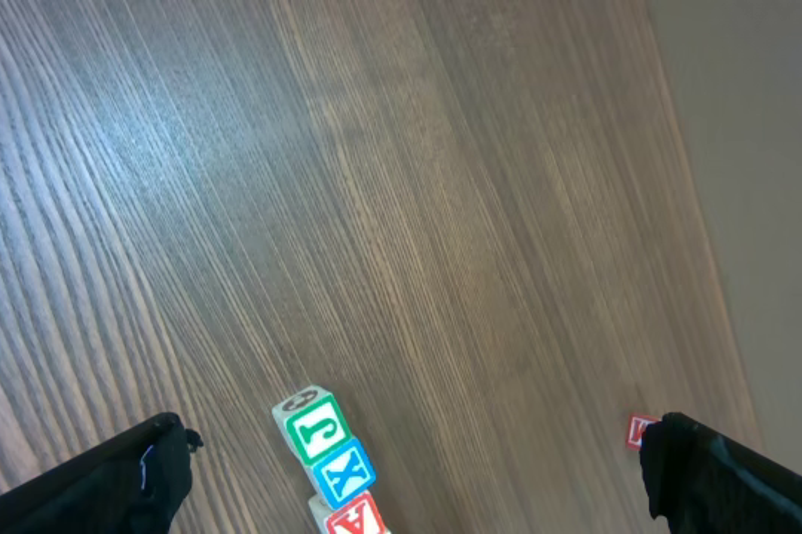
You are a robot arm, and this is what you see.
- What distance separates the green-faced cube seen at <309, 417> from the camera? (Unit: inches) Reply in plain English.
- Close to 10.1 inches.
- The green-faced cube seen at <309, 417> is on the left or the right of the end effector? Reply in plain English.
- Left!
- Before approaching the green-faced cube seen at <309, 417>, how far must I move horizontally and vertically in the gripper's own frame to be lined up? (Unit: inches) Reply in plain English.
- It's 2.4 inches left and 4.4 inches down in the gripper's frame.
